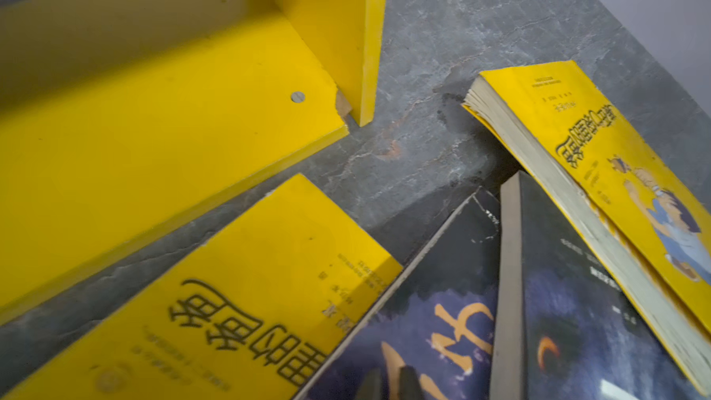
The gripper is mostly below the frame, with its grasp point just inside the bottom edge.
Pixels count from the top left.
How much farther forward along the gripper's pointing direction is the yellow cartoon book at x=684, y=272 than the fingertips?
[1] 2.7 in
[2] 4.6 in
[1] 2.7 in
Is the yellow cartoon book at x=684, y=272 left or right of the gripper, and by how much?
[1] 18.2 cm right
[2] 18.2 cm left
[1] 18.2 cm right
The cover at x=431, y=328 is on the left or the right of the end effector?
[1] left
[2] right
[2] right
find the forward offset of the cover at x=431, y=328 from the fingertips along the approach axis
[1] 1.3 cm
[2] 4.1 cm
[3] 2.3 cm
[3] 2.3 cm
